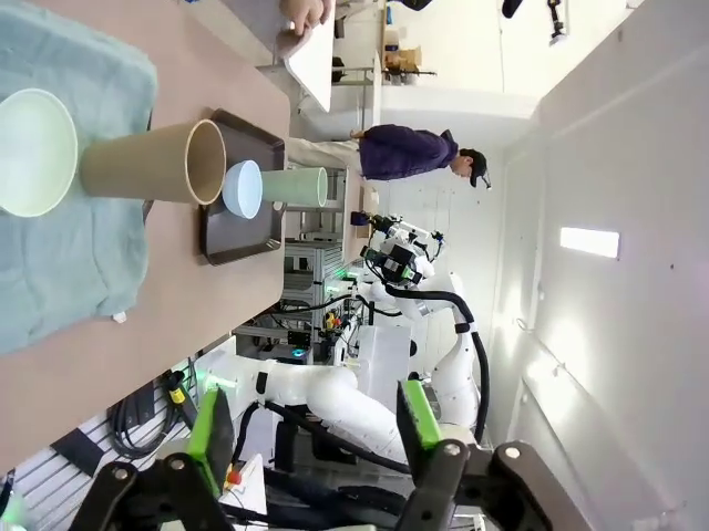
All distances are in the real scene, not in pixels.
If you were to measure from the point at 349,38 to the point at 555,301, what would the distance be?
4003 millimetres

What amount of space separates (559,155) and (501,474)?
415.7cm

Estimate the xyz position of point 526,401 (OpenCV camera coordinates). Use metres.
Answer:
(1.837, 1.295, 3.672)

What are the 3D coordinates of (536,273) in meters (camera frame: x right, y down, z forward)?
(2.020, 0.000, 3.940)

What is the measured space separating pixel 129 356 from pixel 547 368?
11.801 feet

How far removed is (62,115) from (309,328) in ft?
7.885

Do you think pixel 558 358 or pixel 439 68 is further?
pixel 439 68

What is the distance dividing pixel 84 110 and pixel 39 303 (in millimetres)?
222

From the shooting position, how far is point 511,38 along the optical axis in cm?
433.1

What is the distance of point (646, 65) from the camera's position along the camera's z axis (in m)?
1.780

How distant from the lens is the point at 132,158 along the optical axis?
356 millimetres

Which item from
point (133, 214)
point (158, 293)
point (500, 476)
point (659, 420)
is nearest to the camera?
point (500, 476)

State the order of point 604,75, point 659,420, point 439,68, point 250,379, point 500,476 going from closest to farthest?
point 500,476 → point 250,379 → point 659,420 → point 604,75 → point 439,68

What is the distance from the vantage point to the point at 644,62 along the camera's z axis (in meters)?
1.792

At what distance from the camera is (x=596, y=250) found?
2.632 metres

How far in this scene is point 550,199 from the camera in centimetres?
370.1

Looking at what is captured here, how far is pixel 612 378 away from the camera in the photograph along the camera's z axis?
84.69 inches

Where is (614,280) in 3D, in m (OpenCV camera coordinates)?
(1.828, 0.046, 2.322)

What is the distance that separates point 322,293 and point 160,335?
1.963 meters

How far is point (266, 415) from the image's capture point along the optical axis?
7.809ft

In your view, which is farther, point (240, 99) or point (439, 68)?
point (439, 68)

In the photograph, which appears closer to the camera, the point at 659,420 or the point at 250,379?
the point at 250,379

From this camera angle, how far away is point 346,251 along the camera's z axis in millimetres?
2517
